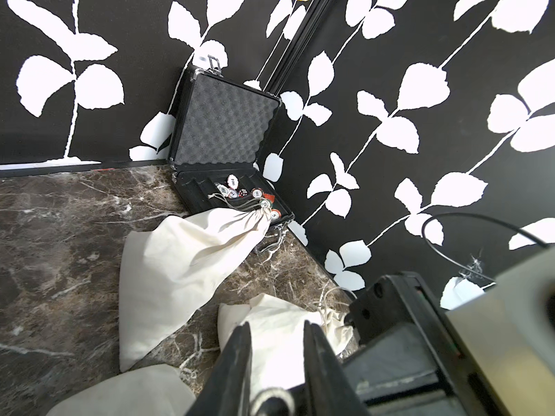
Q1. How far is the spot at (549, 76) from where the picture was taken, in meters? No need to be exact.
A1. About 0.43 meters.

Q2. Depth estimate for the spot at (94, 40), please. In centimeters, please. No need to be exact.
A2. About 34 centimeters.

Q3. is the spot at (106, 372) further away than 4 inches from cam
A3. Yes.

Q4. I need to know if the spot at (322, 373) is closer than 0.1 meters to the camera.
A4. Yes.

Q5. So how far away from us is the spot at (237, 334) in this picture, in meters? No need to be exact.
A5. About 0.09 meters.

